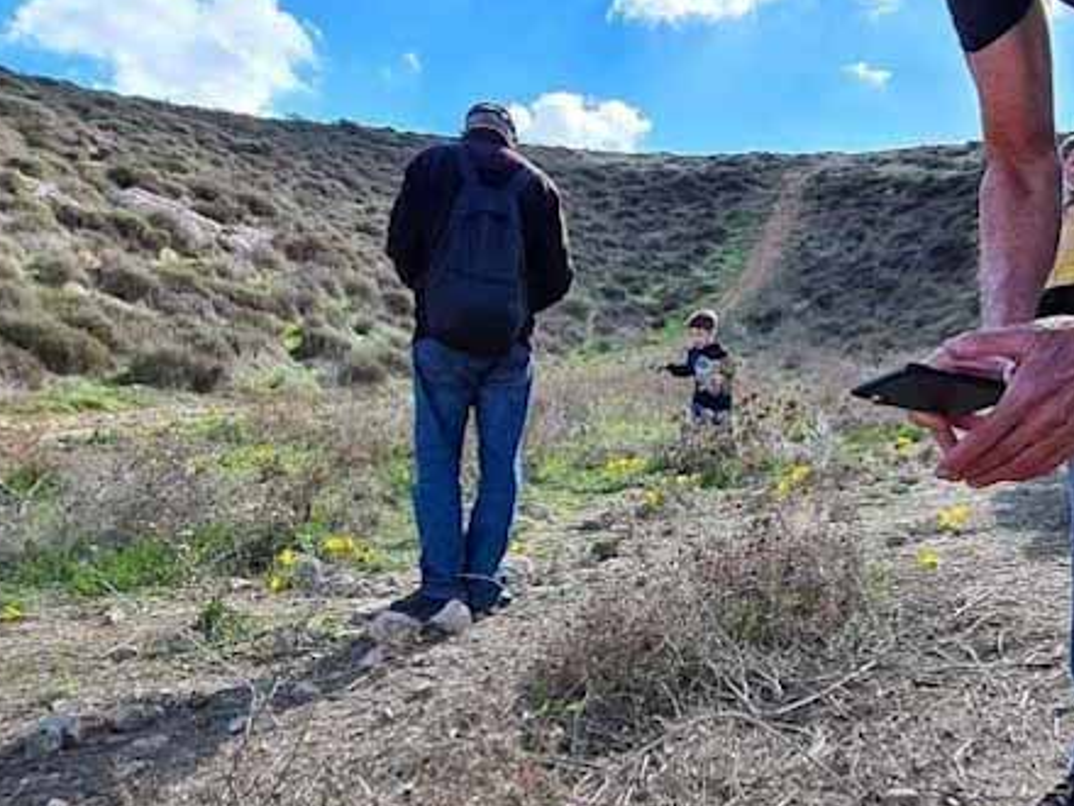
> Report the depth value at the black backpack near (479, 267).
It's roughly 364.2 centimeters from the lens.
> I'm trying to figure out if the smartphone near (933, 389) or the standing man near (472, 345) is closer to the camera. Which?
Looks like the smartphone.
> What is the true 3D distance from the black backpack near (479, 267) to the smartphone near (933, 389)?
Best guess: 252.0 centimeters.
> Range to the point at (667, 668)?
It's roughly 229.8 centimeters from the lens.
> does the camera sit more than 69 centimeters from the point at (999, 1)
Yes
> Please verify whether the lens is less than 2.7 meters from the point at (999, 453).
Yes
